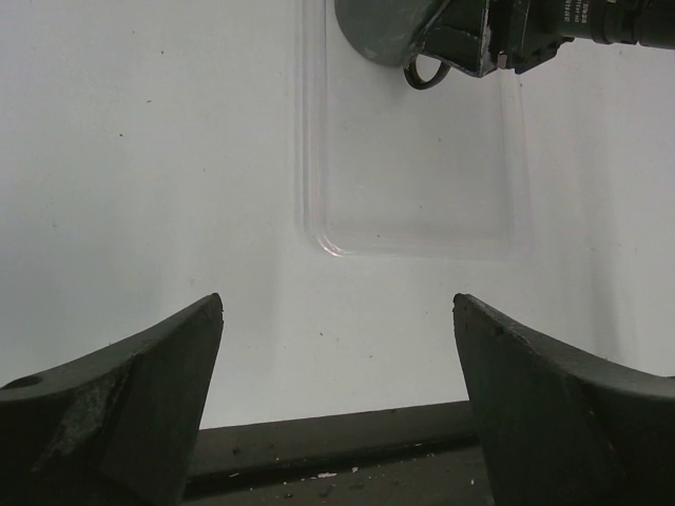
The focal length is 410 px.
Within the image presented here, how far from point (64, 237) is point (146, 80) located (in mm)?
116

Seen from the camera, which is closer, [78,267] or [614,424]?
[614,424]

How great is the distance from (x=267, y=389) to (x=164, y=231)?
0.431 ft

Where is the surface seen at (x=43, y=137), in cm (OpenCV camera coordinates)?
(-17.7, -7.1, 24.2)

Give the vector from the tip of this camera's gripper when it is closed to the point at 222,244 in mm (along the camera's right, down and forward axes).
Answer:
(-82, -26, 139)

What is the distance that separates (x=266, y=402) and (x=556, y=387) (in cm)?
24.9

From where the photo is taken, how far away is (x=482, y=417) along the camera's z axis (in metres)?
0.120

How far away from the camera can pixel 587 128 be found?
528 mm

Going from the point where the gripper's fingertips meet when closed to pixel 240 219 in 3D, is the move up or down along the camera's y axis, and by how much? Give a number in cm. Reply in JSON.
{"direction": "up", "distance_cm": 4.4}

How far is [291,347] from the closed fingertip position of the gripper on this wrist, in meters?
0.169

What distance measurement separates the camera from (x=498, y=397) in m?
0.107

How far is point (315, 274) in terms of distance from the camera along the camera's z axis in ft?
1.055

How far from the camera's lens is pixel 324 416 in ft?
1.037

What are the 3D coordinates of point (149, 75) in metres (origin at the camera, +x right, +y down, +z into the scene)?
(-0.129, -0.122, 0.274)

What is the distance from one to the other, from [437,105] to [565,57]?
24.9 cm

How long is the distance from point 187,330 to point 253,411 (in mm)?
194

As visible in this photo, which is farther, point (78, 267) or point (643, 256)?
point (643, 256)

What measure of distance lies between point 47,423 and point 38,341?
0.215 meters

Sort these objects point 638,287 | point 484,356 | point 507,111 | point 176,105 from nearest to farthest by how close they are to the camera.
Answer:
point 484,356 → point 176,105 → point 507,111 → point 638,287

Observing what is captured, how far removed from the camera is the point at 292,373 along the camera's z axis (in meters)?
0.305

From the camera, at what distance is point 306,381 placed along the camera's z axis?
31.0 cm

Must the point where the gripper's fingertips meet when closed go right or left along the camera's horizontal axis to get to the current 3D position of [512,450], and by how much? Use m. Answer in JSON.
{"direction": "right", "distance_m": 0.043}

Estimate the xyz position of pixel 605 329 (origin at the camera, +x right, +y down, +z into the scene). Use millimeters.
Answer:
(329, 91, 508)

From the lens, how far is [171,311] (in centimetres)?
26.9

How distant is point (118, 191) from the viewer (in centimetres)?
25.9

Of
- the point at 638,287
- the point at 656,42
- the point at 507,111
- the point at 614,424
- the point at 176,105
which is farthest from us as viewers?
the point at 638,287

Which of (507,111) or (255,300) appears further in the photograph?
(507,111)
